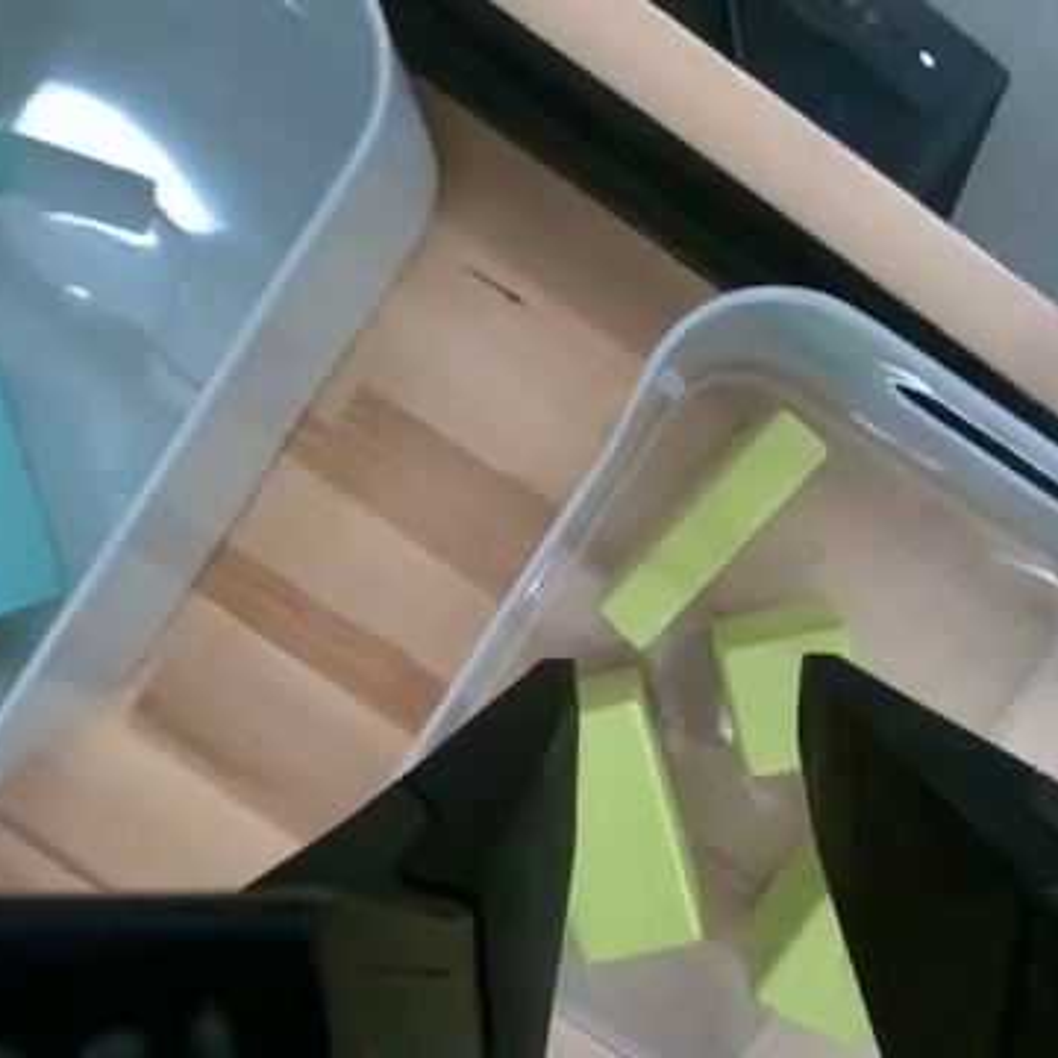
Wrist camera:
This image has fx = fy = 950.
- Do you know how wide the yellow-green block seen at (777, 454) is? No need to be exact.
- ~16 mm
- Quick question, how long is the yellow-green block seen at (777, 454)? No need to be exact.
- ~61 mm
